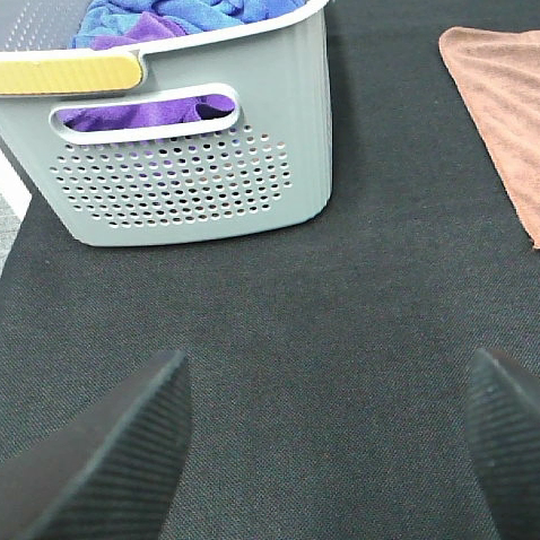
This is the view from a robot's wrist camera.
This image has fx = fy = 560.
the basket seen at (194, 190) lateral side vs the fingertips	left
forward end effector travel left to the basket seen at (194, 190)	31.5 cm
